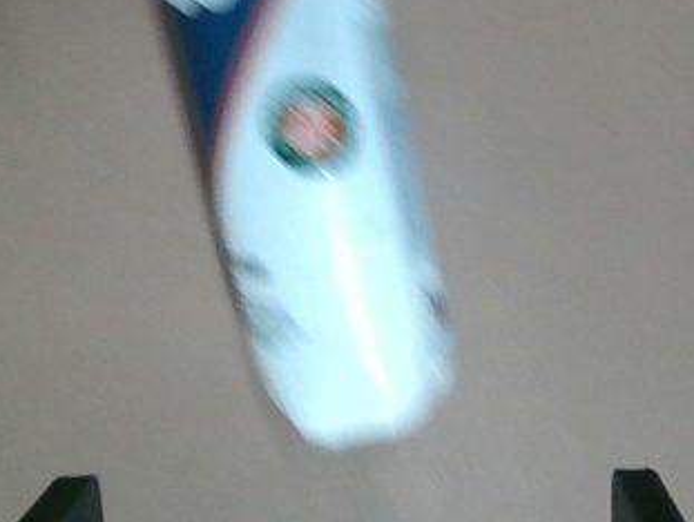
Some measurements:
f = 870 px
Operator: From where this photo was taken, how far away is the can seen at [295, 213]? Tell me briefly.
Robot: Close to 11.7 inches.
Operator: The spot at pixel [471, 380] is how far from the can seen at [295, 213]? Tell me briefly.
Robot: Approximately 5.4 inches.
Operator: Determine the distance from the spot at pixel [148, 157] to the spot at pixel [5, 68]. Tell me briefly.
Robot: That's roughly 2.4 inches.
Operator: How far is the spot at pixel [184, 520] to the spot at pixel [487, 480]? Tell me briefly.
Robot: It's about 5.4 inches.
